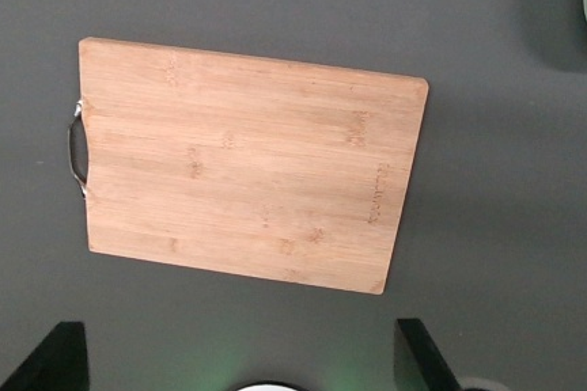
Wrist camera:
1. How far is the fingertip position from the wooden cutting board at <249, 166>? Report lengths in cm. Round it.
Approx. 37 cm.
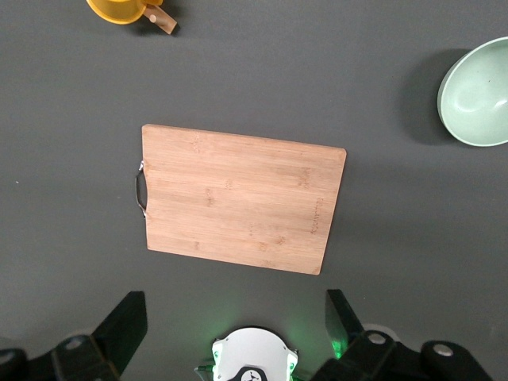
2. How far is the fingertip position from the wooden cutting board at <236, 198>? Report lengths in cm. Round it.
Approx. 37 cm.
